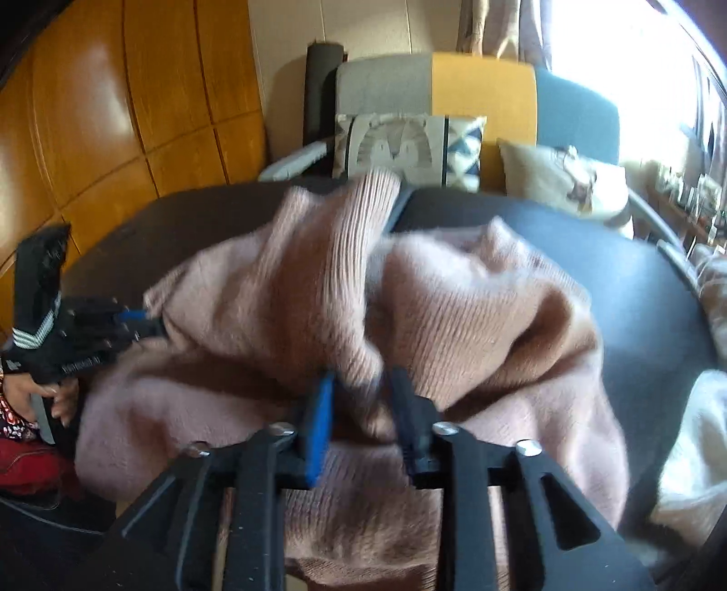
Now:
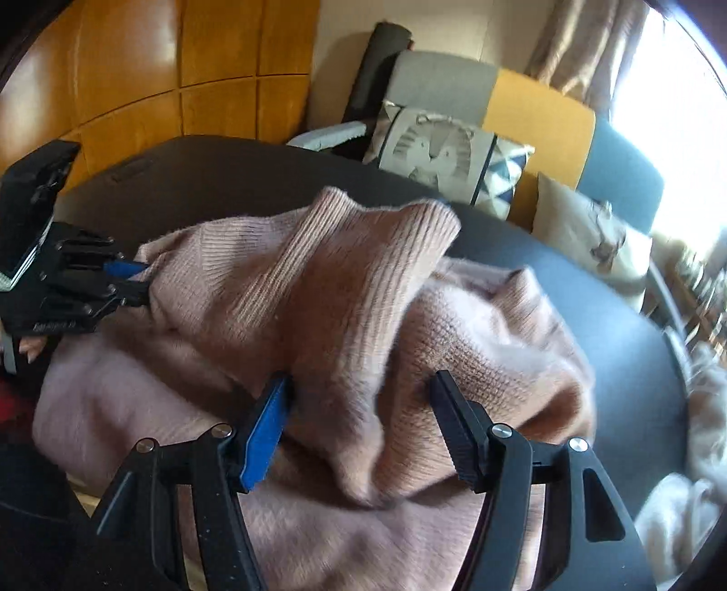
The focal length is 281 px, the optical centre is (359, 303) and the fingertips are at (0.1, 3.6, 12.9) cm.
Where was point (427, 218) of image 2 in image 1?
[368, 181]
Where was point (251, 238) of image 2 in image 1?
[239, 252]
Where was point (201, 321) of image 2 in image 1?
[210, 323]
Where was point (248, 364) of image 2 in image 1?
[254, 345]
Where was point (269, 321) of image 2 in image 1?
[264, 305]
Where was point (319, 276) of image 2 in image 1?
[295, 256]
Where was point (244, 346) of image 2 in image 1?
[248, 332]
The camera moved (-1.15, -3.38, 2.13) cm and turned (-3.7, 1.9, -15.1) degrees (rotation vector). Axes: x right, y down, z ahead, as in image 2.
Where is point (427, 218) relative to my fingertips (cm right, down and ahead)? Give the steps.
Same point in image 1: (368, 181)
Lens distortion: too large to triangulate
Depth ≈ 11.4 cm
Right of the camera ≈ 2.9 cm
Down from the camera ≈ -3.7 cm
Offset = (right, down, depth) - fingertips = (2.9, -3.7, 11.4) - (0.1, 3.6, 12.9) = (2.8, -7.3, -1.5) cm
Between the fingers? no
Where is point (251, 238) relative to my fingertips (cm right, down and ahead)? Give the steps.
Same point in image 1: (239, 252)
Lens distortion: too large to triangulate
Depth ≈ 16.7 cm
Right of the camera ≈ -6.9 cm
Down from the camera ≈ -4.2 cm
Offset = (right, down, depth) - fingertips = (-6.9, -4.2, 16.7) - (0.1, 3.6, 12.9) = (-7.0, -7.8, 3.8) cm
Between the fingers? no
